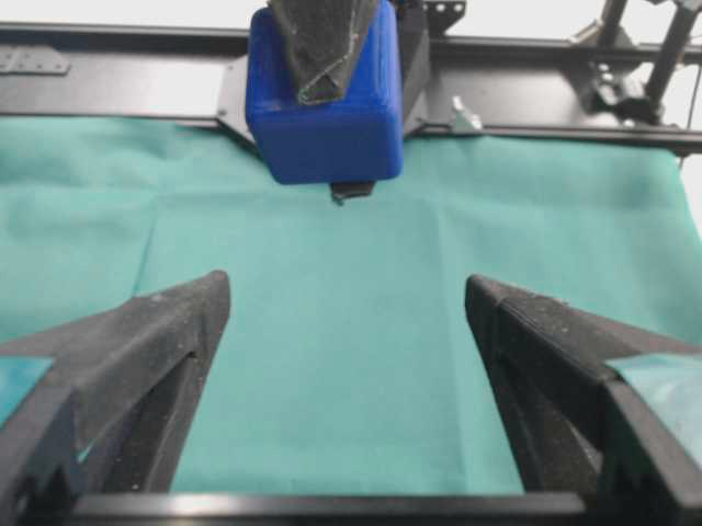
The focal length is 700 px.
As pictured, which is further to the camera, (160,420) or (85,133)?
(85,133)

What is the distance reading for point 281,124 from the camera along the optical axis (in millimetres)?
202

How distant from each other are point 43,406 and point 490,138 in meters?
0.611

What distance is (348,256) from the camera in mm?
565

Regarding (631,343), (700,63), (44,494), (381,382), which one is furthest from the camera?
(700,63)

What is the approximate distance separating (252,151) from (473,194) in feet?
0.663

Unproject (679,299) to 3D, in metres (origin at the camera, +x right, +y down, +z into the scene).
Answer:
(0.269, 0.033, 0.549)

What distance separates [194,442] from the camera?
1.495ft

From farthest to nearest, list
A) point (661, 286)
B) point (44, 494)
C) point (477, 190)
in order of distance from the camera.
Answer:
1. point (477, 190)
2. point (661, 286)
3. point (44, 494)

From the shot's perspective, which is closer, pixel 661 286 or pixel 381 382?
pixel 381 382

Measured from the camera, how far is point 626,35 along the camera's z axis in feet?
2.515

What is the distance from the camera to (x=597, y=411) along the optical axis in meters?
0.099

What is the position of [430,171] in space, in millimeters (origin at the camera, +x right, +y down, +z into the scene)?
(82, -79, 631)

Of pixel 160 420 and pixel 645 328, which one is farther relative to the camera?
pixel 645 328

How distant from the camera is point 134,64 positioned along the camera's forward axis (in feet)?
2.434

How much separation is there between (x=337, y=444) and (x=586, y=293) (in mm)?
237

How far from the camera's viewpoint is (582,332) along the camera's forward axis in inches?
4.52

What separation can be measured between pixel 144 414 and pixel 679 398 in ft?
0.304

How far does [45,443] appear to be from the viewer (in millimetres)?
86

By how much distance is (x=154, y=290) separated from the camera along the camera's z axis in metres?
0.536

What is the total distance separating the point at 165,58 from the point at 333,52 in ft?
2.017

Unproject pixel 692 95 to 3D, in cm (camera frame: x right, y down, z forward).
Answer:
(35.9, -16.5, 70.4)

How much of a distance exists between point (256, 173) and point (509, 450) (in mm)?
319
